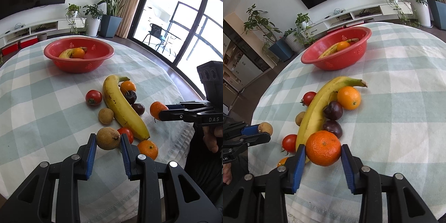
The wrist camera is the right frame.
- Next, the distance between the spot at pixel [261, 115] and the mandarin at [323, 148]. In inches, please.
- About 12in.
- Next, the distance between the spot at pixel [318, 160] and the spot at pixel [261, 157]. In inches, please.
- About 7in.
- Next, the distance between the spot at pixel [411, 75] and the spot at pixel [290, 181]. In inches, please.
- About 9in.
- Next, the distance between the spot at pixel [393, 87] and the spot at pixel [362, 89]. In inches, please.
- About 2in.
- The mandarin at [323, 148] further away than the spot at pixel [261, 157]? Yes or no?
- No.
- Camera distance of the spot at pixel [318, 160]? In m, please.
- About 0.10m.
